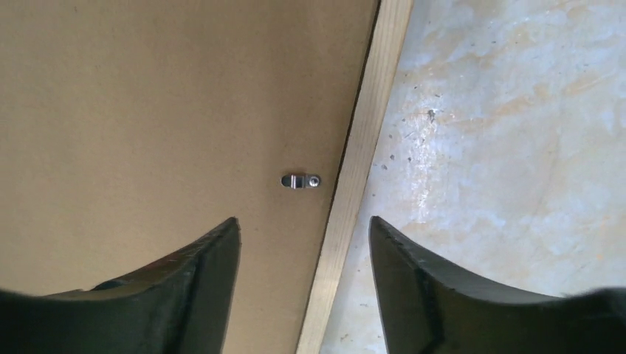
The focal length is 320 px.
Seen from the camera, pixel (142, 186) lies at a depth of 20 cm.
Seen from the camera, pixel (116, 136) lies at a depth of 19 cm.
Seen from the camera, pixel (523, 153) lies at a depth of 18 cm.
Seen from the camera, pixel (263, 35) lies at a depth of 17 cm.
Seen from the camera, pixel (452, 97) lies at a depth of 17 cm.
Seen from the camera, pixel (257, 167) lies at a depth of 19 cm.
